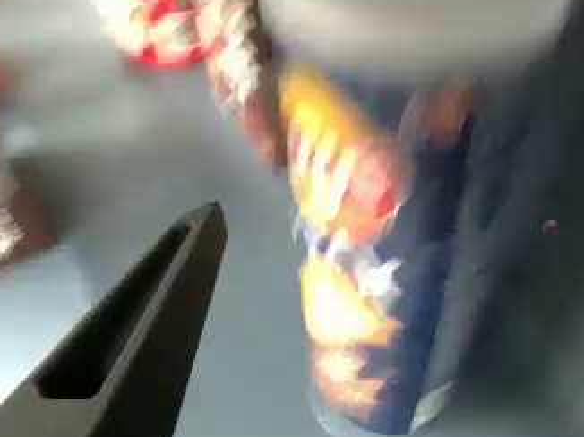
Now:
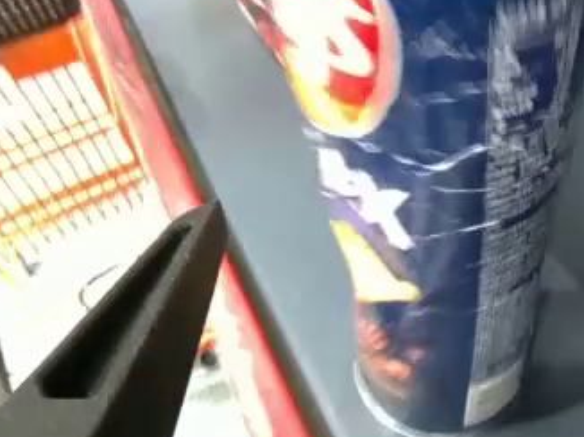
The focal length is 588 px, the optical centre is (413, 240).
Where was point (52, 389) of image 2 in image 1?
on the gripper
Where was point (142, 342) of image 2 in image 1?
on the gripper
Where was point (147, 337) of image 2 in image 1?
on the gripper
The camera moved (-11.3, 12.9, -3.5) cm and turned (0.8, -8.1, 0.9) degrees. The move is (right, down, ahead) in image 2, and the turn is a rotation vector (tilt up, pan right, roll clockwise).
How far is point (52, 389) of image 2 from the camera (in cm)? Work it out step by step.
Same point in image 1: it moves with the camera, so can't triangulate
Estimated depth ≈ 7.8 cm
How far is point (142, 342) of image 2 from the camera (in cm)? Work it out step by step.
Same point in image 1: it moves with the camera, so can't triangulate
Estimated depth ≈ 8.4 cm
